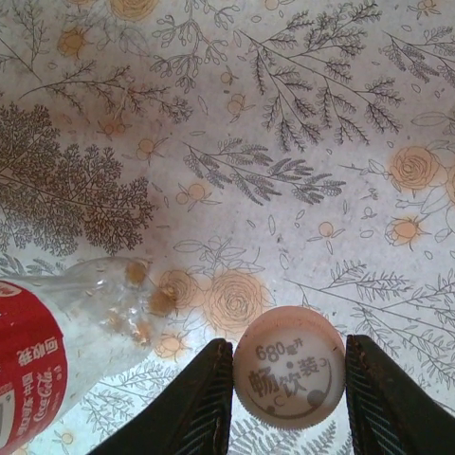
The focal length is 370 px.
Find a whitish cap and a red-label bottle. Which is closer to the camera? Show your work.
Whitish cap: at (288, 372), depth ≈ 9.2 cm
Red-label bottle: at (35, 360), depth ≈ 13.7 cm
Comparison: 9.2 < 13.7
Closer to the camera: whitish cap
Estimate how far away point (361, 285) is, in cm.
23.2
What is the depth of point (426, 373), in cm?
22.8
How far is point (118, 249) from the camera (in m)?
0.255
